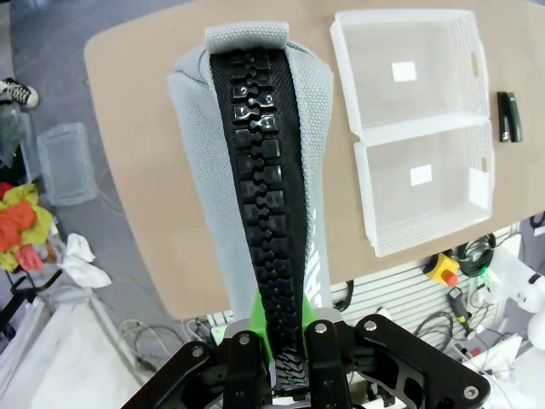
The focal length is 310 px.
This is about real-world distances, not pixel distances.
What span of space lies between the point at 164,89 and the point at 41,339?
5.087 feet

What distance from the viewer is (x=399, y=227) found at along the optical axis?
600 millimetres

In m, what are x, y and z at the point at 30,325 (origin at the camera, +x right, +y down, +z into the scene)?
(-1.412, 0.675, 1.297)

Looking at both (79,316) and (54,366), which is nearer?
(54,366)

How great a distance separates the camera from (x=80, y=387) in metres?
1.15

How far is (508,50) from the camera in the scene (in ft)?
1.63

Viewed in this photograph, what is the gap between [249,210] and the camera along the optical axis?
0.306ft

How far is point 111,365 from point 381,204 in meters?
1.80

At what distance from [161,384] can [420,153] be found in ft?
1.96

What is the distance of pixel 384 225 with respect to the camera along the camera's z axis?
60.3 cm

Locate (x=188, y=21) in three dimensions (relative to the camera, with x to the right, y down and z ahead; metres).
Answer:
(-0.141, -0.311, 0.435)

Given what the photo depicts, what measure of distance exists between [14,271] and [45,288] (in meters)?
0.22

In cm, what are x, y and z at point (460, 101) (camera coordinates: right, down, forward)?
(38.2, -22.0, 52.8)

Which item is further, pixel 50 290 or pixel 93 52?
pixel 50 290

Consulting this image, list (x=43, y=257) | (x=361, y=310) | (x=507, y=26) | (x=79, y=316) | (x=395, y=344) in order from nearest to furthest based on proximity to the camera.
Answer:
(x=395, y=344) → (x=507, y=26) → (x=361, y=310) → (x=43, y=257) → (x=79, y=316)

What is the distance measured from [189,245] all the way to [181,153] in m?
0.18

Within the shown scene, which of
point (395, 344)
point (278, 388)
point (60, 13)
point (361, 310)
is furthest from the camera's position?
point (60, 13)

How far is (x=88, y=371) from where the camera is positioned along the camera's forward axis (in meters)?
1.27

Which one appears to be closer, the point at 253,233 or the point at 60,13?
the point at 253,233

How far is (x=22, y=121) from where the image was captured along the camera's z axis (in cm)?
112.2

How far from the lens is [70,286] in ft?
4.94

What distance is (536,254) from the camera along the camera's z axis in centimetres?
169.2

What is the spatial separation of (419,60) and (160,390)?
0.62 meters
